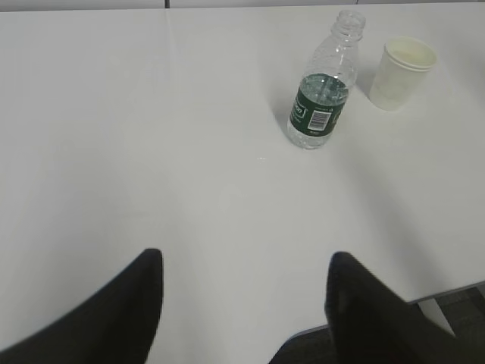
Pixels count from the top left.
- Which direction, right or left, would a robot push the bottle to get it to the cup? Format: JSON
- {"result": "right"}
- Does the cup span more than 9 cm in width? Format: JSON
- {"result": false}
